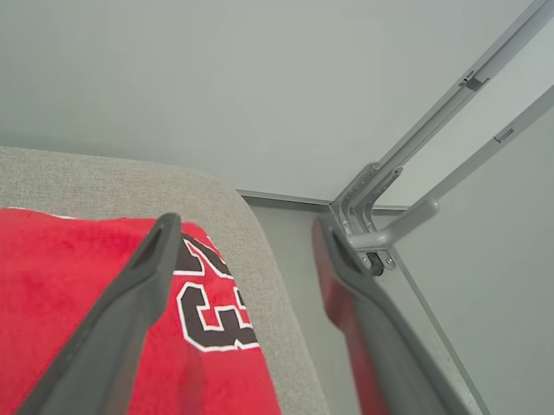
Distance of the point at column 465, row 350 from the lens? Roughly 73.5 cm.
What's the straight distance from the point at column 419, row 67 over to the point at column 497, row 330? They're about 54.0 cm apart.
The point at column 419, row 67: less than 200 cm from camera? Yes.
